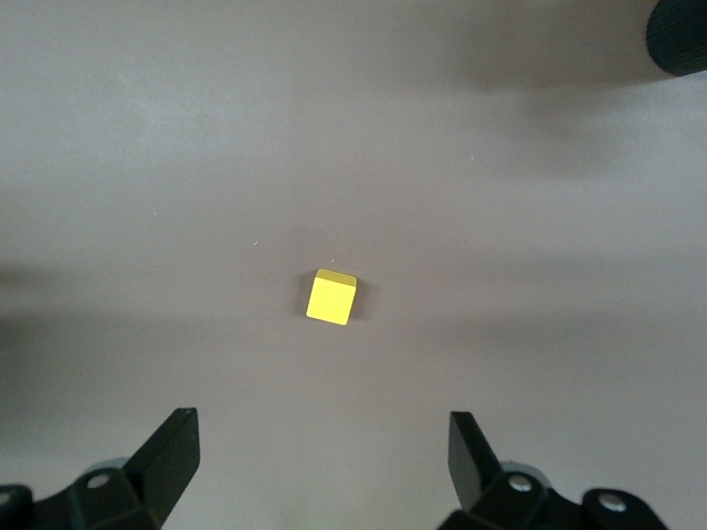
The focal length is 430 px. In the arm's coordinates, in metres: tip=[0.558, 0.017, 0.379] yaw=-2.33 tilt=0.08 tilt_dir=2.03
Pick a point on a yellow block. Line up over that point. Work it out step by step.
Yellow block: pixel (335, 287)
Going straight down, the gripper lands at: (353, 255)
Offset right in the picture ≈ -0.021 m
Offset up in the picture ≈ -0.032 m
Picture right, in the arm's axes = (cos(yaw), sin(yaw)) = (cos(-2.33), sin(-2.33)) = (-0.688, -0.725)
Picture up, in the arm's axes = (-sin(yaw), cos(yaw)) = (0.725, -0.688)
Move = offset right × picture right + offset up × picture up = -0.021 × (-0.688, -0.725) + (-0.032) × (0.725, -0.688) = (-0.009, 0.037) m
Goal = tip + move = (0.558, 0.017) + (-0.009, 0.037) = (0.549, 0.054) m
Length of the move = √((-0.009)² + 0.037²) = 0.038 m
Lined up to begin with (within 0.02 m)? 0.038 ≥ 0.02, so no
